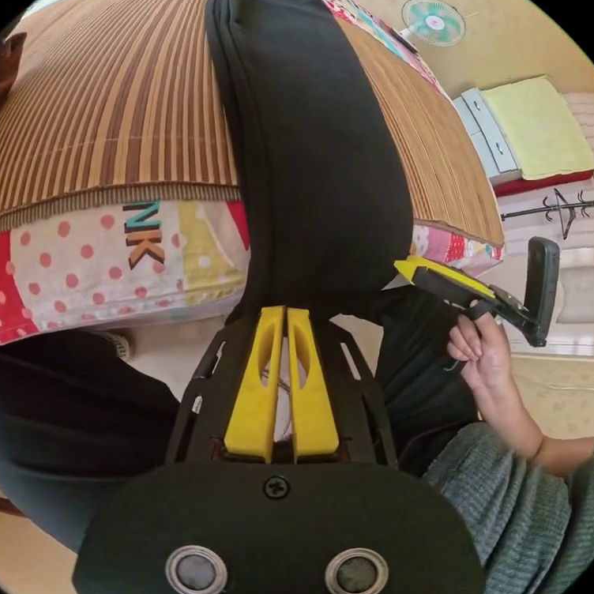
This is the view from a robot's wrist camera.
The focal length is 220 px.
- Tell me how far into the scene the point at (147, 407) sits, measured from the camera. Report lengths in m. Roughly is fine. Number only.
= 0.22
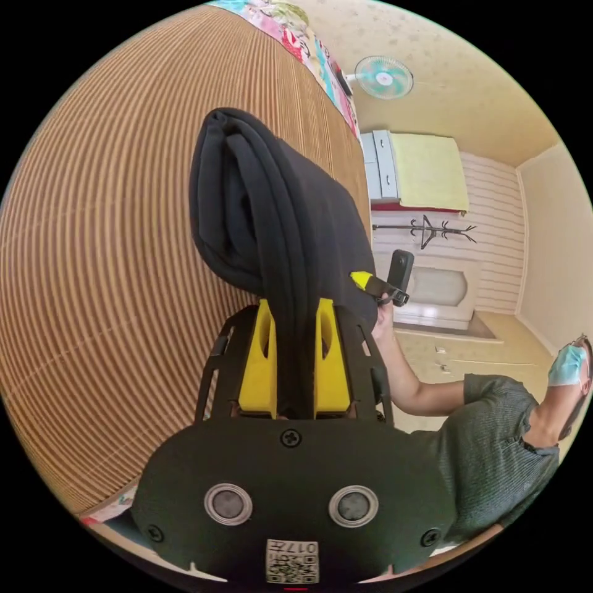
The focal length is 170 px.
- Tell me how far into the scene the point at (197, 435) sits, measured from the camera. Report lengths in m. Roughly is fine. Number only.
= 0.04
